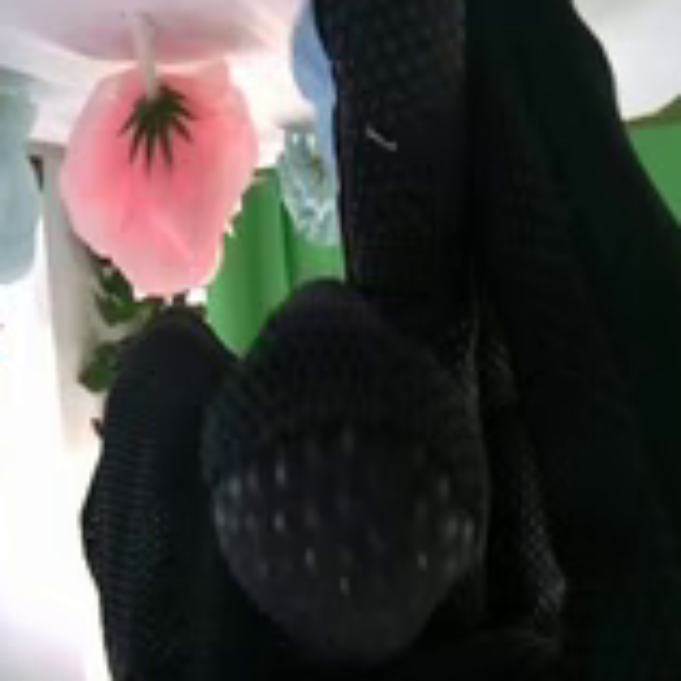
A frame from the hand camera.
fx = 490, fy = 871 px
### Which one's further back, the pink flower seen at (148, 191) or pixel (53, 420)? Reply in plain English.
The farther one is pixel (53, 420).

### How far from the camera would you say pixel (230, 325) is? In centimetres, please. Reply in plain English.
Depth: 135.6 cm.

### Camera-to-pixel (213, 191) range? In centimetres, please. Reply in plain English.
Around 12.9 cm.

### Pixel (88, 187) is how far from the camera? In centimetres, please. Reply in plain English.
About 12.7 cm from the camera.

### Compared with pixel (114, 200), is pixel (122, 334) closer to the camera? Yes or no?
No.

